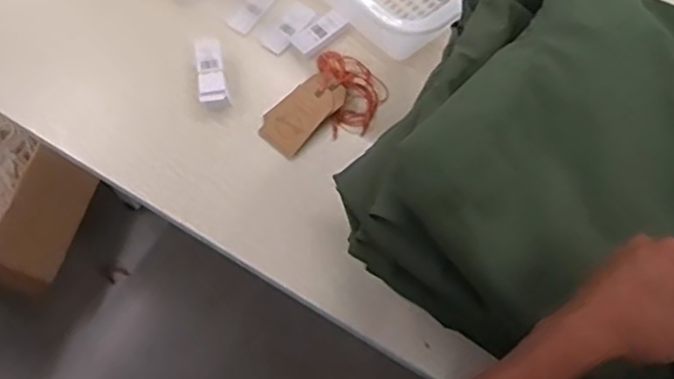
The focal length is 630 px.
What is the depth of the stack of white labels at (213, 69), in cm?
83.5
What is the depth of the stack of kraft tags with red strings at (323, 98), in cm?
81.8
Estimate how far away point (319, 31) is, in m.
0.866
